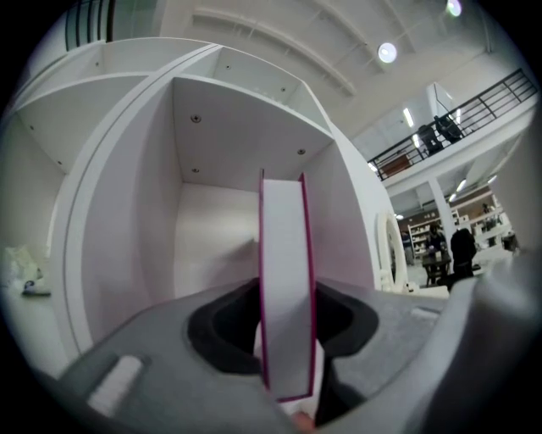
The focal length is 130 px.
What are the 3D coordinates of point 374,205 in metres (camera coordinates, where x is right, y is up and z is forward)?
(0.817, 0.082, 0.894)

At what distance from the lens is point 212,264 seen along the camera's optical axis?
0.248 m

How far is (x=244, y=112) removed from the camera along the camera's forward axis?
14.2cm

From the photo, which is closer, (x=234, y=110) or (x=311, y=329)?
(x=311, y=329)

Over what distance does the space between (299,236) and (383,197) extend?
1.711m

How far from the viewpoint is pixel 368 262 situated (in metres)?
0.138

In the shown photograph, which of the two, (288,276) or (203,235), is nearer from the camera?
(288,276)

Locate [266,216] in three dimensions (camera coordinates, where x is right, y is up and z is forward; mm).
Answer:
(-7, -1, 98)

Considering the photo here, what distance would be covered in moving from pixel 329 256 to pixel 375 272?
0.242ft

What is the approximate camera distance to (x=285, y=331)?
7.5 centimetres

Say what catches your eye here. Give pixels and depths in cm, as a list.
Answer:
- white shelf (212,237): 26.6 cm
- book (284,272): 8.8 cm

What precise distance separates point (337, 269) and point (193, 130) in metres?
0.304

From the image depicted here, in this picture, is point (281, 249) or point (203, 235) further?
point (203, 235)

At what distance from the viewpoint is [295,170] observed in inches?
10.88

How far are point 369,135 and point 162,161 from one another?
4296 millimetres

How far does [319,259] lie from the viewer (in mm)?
210

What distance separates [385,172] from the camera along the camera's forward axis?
2718 mm

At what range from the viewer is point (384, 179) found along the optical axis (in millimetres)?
2692
